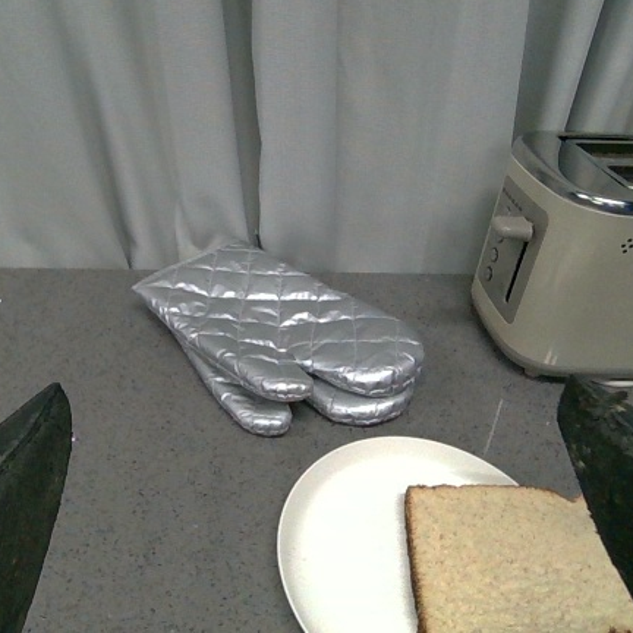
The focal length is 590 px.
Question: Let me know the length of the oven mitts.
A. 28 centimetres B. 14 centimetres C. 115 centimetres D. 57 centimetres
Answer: A

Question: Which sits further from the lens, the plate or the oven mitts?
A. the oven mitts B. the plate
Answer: A

